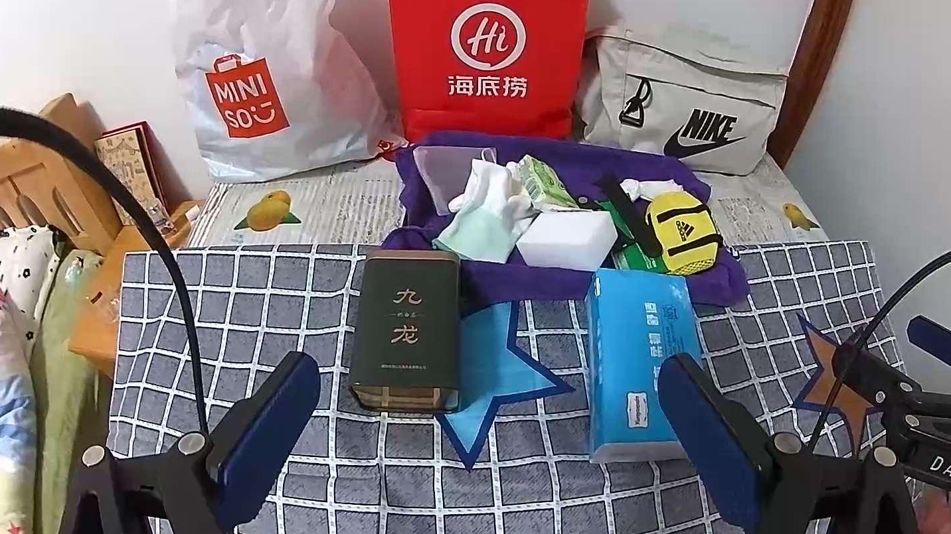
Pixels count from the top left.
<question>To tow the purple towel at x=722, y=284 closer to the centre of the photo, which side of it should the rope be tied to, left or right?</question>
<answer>left</answer>
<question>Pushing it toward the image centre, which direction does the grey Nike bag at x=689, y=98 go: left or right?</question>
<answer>left</answer>
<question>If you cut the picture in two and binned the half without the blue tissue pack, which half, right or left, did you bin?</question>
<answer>left</answer>
